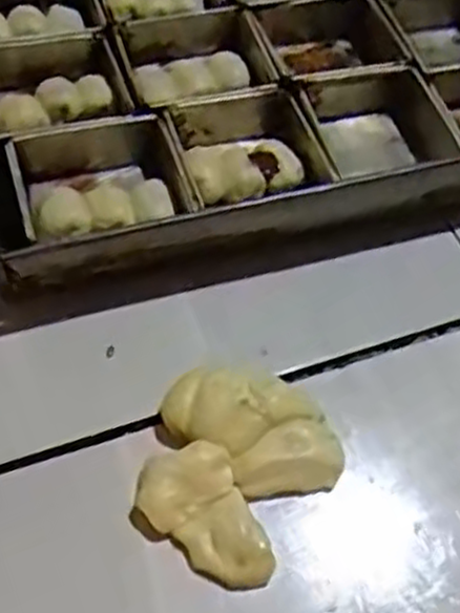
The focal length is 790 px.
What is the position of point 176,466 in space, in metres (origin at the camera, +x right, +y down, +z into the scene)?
(-0.029, 0.089, 0.443)

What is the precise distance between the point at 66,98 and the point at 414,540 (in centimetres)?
39.8

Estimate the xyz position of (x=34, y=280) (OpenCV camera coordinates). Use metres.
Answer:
(-0.124, -0.017, 0.503)

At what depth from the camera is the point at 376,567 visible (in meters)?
0.516

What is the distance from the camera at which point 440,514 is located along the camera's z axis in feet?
1.695

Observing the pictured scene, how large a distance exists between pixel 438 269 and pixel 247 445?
0.665 ft

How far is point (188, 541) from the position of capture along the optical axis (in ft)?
1.408

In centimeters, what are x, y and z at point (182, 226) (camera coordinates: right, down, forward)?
(-3.0, -5.1, 49.8)

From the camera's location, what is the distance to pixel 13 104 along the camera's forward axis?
0.587 metres

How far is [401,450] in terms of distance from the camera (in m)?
0.519

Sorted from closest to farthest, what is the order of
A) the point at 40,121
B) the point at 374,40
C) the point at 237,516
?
the point at 237,516 < the point at 40,121 < the point at 374,40

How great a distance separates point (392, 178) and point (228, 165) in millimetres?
115

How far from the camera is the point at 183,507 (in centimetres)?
43.7

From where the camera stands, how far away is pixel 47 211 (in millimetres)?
533

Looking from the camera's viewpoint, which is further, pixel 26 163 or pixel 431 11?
pixel 431 11

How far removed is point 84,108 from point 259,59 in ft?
0.501

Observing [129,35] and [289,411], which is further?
[129,35]

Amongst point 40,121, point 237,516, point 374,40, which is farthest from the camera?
point 374,40

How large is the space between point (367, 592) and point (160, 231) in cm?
26.6

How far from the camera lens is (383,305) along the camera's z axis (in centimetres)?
53.8

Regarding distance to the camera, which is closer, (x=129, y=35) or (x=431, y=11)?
(x=129, y=35)

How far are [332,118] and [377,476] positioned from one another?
0.282 meters

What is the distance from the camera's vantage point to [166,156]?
1.896ft
